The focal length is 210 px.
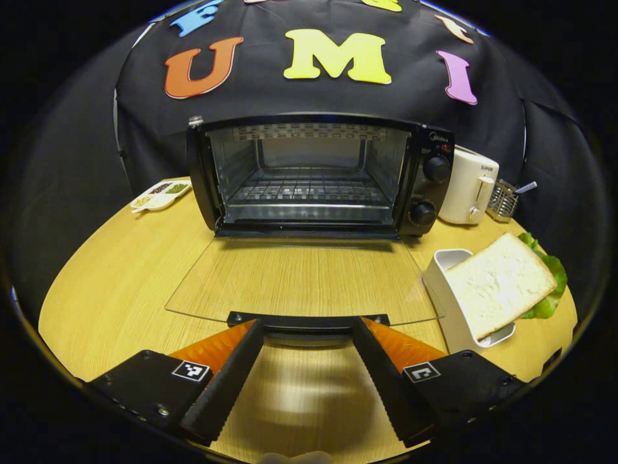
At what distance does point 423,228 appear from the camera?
263 millimetres

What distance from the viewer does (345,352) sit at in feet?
0.512

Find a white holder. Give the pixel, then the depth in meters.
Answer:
(450, 310), 0.150 meters

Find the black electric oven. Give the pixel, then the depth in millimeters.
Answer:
(315, 174), 403 millimeters

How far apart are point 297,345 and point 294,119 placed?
0.814 ft

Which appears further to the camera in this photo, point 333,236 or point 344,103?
point 344,103

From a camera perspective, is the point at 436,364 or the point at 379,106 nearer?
the point at 436,364

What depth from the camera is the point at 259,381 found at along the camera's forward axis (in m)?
0.130

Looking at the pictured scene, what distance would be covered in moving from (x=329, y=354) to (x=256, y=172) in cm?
38.0

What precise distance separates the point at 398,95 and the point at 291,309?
2.247 feet

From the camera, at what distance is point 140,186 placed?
61.0 cm

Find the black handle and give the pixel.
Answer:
[308, 321]

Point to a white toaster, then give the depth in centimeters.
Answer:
[469,186], 26.5 centimeters

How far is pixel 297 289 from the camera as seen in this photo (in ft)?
0.724

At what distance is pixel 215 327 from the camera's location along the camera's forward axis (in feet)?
0.584

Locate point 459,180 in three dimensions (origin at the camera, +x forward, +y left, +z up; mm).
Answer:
(269, -253, 100)

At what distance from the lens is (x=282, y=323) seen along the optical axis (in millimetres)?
142

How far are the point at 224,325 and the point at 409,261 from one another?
0.804 feet

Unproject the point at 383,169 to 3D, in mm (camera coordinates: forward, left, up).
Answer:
(288, -114, 109)

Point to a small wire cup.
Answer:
[503,200]

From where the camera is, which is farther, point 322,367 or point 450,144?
point 450,144

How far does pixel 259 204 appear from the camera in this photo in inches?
11.33
